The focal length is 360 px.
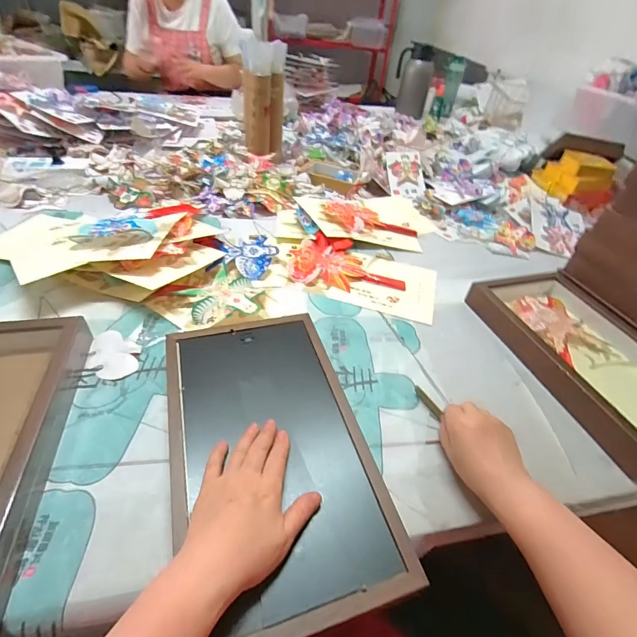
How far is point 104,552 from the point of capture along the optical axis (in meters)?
0.341

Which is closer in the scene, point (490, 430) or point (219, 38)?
point (490, 430)

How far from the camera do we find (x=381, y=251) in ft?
2.583

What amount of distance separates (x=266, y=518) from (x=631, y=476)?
444 mm

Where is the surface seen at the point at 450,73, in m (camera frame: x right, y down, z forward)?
(0.617, -1.147, 1.693)

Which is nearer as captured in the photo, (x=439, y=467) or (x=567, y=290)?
(x=439, y=467)

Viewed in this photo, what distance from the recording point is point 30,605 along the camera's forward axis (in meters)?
0.309

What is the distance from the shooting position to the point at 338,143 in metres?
1.229

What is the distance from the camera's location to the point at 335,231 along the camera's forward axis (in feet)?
2.520

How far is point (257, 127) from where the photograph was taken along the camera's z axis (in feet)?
3.381

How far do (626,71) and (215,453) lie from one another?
167.2 cm

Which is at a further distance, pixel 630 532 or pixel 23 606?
pixel 630 532

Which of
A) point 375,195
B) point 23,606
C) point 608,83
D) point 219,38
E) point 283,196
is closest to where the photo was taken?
point 23,606

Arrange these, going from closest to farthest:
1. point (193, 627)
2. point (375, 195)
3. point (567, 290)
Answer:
point (193, 627) < point (567, 290) < point (375, 195)

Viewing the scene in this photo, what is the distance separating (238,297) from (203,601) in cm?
41.6

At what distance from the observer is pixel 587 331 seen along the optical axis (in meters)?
0.631

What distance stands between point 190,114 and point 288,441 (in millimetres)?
1227

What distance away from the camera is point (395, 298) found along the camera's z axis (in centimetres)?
66.4

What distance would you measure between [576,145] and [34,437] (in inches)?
54.87

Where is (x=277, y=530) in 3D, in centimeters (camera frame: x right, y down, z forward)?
(-3.4, 17.6, 30.0)

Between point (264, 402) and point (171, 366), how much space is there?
5.04 inches

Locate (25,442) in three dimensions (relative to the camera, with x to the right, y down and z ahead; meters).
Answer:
(-0.294, 0.124, 0.363)

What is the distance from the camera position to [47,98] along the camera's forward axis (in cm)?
99.0
